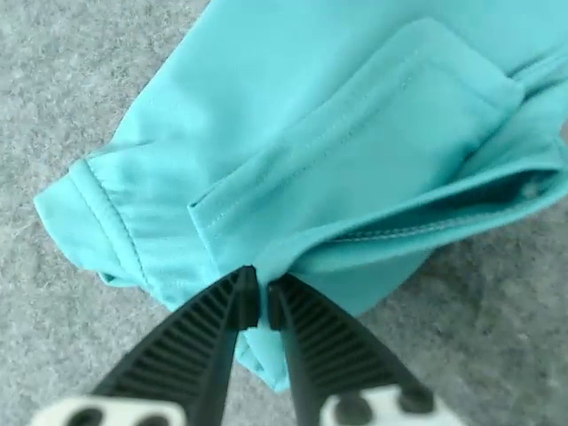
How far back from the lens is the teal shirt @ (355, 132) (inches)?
Estimated at 6.1 inches.
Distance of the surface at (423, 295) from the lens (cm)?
16.2 centimetres or so.
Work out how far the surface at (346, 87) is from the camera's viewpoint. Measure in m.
I'd estimate 0.156 metres.
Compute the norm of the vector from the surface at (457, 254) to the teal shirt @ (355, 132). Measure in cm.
Looks like 6.3 centimetres.
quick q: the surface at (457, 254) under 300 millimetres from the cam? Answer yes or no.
Yes.
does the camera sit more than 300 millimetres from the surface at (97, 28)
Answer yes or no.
No.
